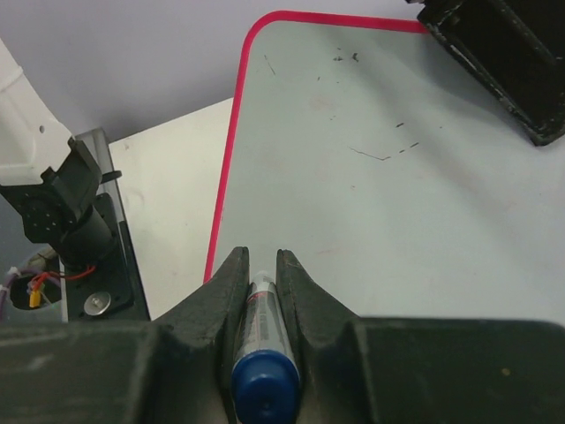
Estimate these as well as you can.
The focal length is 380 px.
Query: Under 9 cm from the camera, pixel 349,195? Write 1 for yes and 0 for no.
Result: 0
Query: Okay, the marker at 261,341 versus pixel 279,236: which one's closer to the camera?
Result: The marker at 261,341.
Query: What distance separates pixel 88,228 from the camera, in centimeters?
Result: 41.6 cm.
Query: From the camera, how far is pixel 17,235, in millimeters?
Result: 512 mm.
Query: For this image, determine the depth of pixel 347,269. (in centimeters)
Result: 23.4 cm.
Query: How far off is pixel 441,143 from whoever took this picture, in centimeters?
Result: 20.2 cm.
